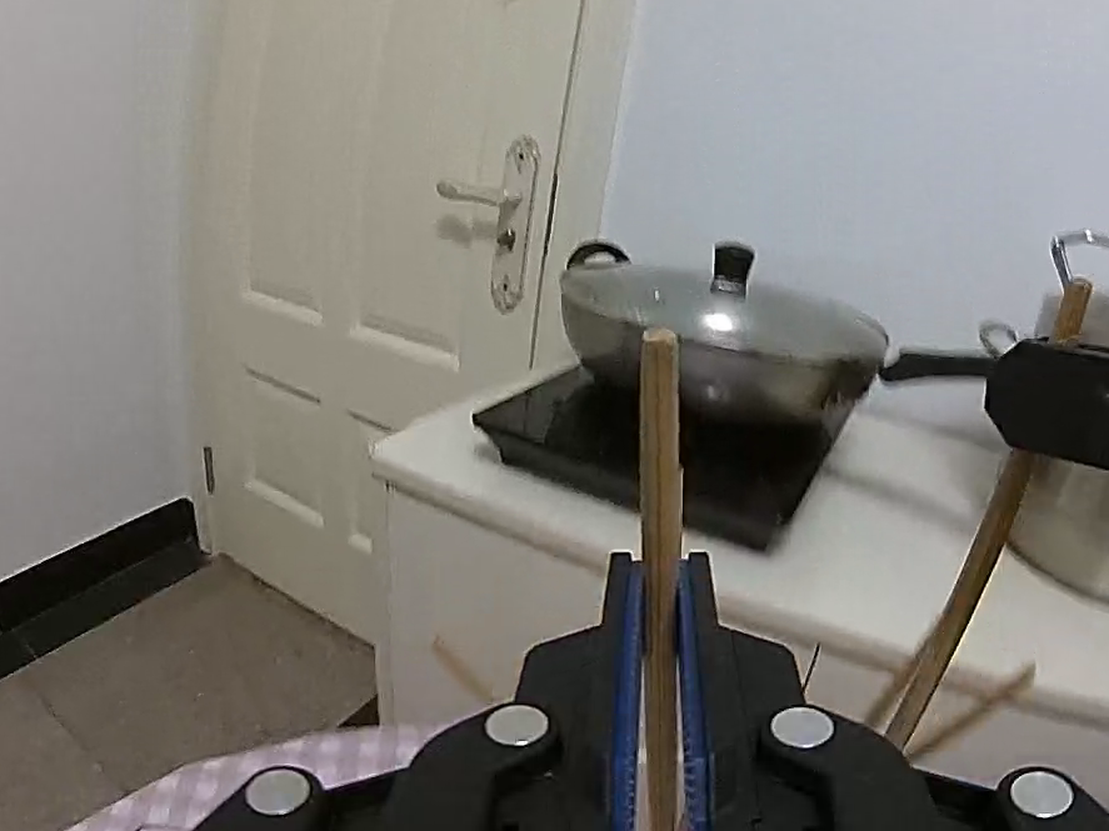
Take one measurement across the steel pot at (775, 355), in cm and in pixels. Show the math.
Real size: about 30.5 cm
Edges: (564, 273), (870, 383)
Size in pixels = sqrt((870 - 564)^2 + (383 - 273)^2) = 325 px
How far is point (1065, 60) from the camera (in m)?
0.761
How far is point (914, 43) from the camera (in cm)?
82.5
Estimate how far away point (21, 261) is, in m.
1.058
